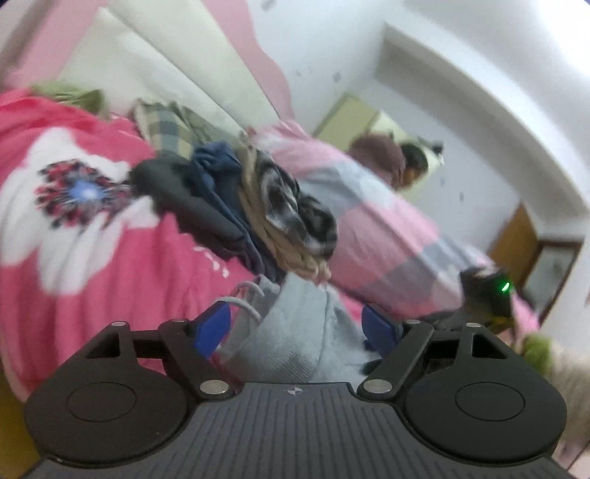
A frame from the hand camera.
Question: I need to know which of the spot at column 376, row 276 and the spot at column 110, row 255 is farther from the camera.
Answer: The spot at column 376, row 276.

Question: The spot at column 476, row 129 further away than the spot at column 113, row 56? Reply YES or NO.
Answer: YES.

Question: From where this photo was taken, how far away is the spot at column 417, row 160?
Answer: Around 44.5 inches.

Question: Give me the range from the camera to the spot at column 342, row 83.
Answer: Around 79.2 inches.

